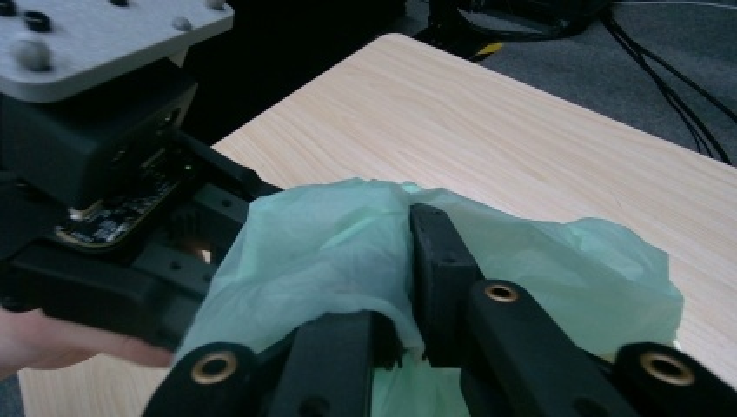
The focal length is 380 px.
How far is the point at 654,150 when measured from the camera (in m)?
0.369

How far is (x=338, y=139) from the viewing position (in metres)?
0.456

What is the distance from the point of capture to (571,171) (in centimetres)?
37.1

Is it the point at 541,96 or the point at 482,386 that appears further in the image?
the point at 541,96

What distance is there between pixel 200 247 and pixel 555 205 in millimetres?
317

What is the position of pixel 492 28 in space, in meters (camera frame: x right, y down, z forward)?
(0.543, -0.781, 1.635)

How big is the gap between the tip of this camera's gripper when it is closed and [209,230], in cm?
6.7

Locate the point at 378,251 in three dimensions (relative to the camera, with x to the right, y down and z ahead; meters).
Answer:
(0.002, 0.010, 0.087)

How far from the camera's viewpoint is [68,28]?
0.310 feet

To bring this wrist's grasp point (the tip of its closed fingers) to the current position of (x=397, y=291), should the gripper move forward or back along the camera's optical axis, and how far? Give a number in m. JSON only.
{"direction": "back", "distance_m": 0.031}

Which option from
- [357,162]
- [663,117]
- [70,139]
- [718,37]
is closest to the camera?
[70,139]

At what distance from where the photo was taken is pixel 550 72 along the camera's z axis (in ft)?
4.694

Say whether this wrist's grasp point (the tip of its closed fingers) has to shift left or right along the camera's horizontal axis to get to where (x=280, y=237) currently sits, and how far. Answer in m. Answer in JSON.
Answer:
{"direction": "left", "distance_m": 0.033}

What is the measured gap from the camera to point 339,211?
0.111 m

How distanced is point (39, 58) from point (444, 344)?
4.29 inches

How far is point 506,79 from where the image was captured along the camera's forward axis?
0.471 m

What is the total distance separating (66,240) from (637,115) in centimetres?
151.7

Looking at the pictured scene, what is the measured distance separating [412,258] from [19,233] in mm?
108

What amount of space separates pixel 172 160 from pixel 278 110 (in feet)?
1.286

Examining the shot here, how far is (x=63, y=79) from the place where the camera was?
8.7 cm

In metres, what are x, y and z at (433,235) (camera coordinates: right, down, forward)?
(0.015, 0.006, 0.089)

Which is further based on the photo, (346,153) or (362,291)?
(346,153)

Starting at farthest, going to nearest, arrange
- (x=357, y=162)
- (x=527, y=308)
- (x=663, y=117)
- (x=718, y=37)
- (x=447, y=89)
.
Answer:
(x=718, y=37)
(x=663, y=117)
(x=447, y=89)
(x=357, y=162)
(x=527, y=308)

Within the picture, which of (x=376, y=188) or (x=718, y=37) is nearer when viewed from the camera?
(x=376, y=188)

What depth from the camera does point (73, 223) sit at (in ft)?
0.362

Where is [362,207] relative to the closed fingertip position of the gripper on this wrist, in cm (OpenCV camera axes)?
(-1.0, -0.7, -0.2)

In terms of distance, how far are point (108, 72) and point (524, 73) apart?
158.8 centimetres
